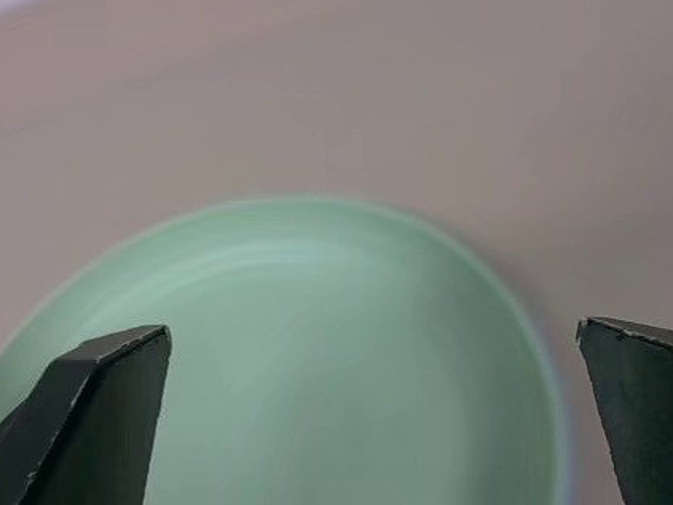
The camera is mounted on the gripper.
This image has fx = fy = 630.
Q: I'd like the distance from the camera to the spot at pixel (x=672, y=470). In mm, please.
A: 81 mm from the camera.
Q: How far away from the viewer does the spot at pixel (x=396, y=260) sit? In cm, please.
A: I'd estimate 23 cm.
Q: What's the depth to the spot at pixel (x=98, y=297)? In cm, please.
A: Roughly 24 cm from the viewpoint.
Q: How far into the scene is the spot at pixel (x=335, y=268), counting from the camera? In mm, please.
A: That's 234 mm.
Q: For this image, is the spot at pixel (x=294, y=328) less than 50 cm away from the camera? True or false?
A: true
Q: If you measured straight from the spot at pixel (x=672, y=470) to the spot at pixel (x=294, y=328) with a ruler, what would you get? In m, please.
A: Roughly 0.15 m.
